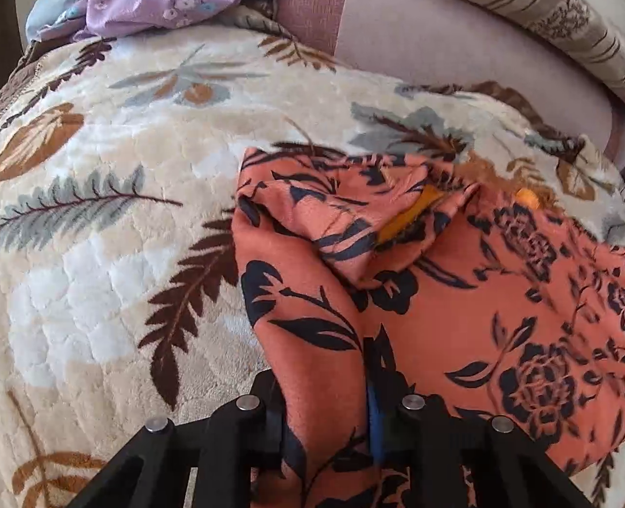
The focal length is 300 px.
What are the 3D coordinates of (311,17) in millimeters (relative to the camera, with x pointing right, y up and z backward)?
(-7, 349, -337)

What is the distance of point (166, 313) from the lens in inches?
5.78

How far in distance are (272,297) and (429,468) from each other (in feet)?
0.272

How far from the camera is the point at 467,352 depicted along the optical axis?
13.5 cm

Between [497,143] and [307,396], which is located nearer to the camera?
[307,396]

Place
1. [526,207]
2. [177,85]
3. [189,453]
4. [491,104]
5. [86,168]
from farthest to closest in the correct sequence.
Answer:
[491,104]
[177,85]
[526,207]
[86,168]
[189,453]

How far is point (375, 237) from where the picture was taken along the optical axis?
142mm

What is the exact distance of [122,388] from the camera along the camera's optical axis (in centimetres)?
12.0

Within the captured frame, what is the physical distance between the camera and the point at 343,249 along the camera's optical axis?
143 millimetres

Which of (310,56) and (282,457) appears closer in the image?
(282,457)

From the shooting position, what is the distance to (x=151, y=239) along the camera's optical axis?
0.547ft

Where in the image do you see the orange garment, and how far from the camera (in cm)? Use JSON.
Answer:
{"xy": [449, 305], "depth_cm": 15.0}

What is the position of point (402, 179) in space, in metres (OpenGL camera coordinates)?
(0.067, 0.056, -0.211)

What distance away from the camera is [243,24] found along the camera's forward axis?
324 mm

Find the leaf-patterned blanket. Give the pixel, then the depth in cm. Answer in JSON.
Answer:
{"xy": [84, 237], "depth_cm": 15.7}

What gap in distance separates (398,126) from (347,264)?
0.213 metres

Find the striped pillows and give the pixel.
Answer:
(546, 18)

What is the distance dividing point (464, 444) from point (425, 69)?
1.561 feet

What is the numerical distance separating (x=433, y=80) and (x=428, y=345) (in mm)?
423

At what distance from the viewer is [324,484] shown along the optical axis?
0.071 meters
